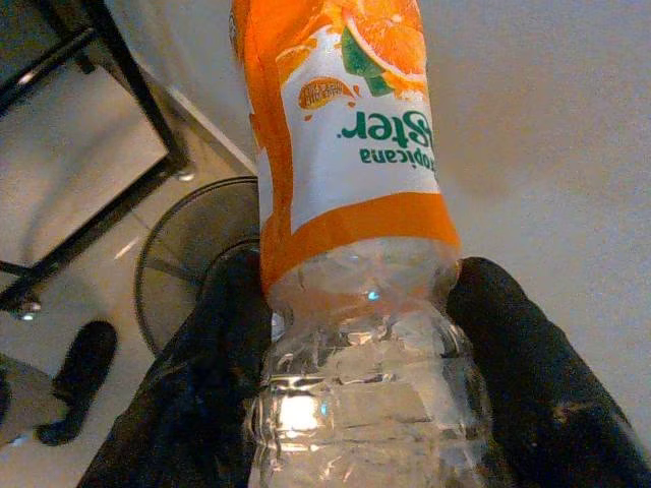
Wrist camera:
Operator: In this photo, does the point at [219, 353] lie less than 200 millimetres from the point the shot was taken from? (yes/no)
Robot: Yes.
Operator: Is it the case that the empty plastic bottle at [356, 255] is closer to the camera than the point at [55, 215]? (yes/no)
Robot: Yes.
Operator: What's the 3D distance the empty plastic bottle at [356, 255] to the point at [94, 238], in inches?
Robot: 29.7
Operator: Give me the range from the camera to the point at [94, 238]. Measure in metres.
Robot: 0.709
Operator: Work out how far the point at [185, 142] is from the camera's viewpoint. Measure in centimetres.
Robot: 74.5
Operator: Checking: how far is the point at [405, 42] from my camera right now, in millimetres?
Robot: 102
